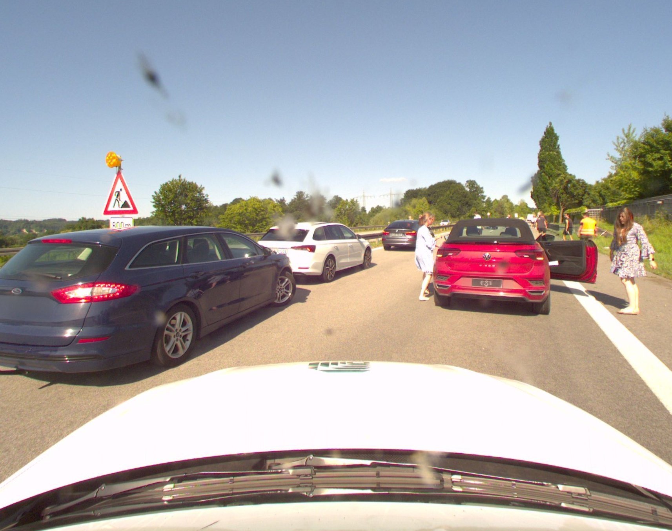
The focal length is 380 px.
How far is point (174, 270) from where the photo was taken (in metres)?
4.15

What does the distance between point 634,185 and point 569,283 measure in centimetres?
2988

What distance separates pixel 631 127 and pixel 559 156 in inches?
835

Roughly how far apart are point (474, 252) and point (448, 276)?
538 millimetres

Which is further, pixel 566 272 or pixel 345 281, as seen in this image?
pixel 345 281

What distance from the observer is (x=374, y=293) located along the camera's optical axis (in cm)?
779

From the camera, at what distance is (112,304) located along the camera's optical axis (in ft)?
11.5

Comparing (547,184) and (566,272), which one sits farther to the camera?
(547,184)

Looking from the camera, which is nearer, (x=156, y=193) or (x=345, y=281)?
(x=345, y=281)

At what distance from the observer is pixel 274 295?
21.4 feet

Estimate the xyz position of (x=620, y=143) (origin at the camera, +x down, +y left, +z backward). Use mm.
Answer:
(-11167, -26425, -34306)

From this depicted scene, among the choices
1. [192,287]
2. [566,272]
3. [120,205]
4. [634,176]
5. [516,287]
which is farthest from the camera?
[634,176]

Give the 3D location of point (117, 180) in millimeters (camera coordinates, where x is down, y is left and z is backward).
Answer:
(-1918, 4952, -8420)

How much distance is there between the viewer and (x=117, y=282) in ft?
11.6

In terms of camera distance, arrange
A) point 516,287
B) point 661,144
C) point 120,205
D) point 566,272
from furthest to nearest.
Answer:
point 661,144 → point 120,205 → point 566,272 → point 516,287

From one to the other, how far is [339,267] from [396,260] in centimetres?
461

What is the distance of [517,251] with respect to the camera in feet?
18.9

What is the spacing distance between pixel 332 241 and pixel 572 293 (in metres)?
5.28

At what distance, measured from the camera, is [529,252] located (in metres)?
5.73

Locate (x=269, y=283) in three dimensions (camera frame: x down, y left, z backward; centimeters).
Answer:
(26, 108, -620)

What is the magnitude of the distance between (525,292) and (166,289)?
4851 mm

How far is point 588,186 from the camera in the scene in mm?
43422

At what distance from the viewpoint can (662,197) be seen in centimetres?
2317
